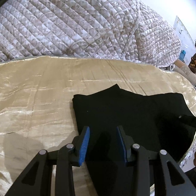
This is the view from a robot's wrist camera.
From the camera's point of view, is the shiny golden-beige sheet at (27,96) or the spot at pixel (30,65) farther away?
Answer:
spot at pixel (30,65)
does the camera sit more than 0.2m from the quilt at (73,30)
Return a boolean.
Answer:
True
